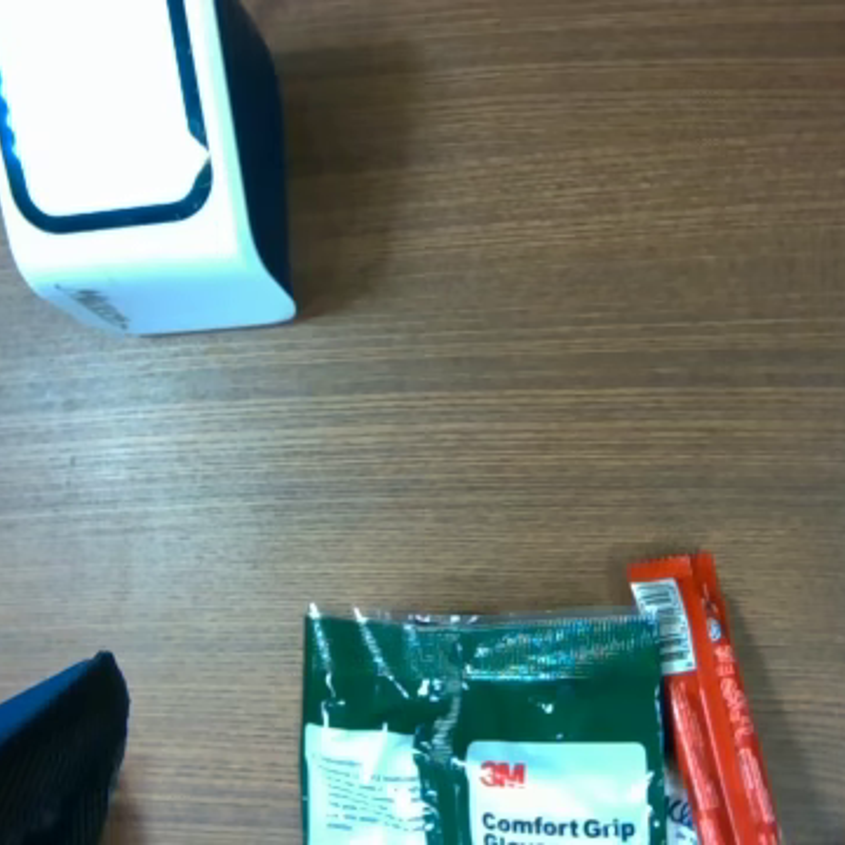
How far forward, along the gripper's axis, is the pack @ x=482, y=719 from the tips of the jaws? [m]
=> About 0.123 metres
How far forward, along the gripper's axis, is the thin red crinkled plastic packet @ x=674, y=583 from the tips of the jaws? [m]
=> About 0.151 metres
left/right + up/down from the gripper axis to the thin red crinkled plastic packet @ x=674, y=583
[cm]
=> 6.4 centimetres right, 9.4 centimetres down
